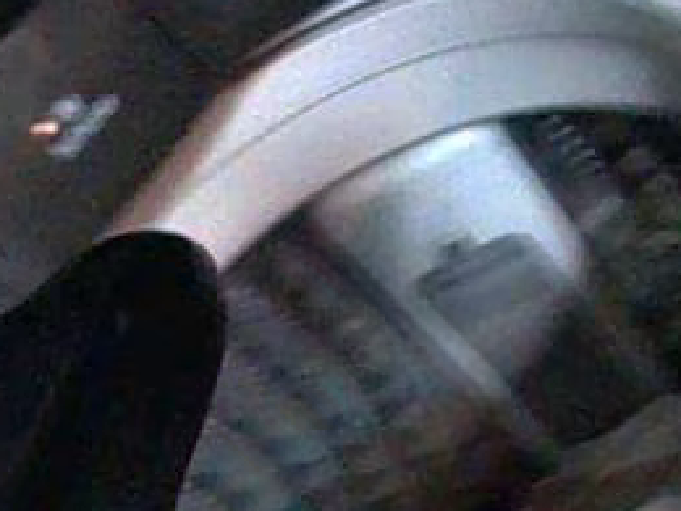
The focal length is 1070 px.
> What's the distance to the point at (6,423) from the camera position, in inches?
Approximately 2.8 inches.
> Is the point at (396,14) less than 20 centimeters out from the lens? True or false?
False.
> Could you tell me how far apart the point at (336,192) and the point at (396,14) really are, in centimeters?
Approximately 12.9 centimeters.
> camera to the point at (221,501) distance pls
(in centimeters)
Approximately 58.3 centimeters.
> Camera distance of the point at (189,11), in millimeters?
Approximately 427 millimeters.
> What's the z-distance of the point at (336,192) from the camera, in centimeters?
Approximately 54.5 centimeters.
